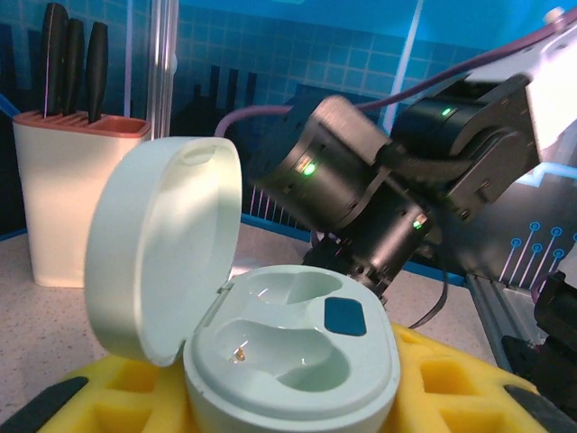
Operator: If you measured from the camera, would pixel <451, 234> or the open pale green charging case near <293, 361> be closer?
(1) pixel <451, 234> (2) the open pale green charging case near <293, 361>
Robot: (2)
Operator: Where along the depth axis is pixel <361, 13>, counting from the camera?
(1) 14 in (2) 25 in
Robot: (2)
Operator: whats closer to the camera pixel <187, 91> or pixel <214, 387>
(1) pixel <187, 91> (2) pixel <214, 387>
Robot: (2)
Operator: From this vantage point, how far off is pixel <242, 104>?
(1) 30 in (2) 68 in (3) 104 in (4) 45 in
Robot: (1)
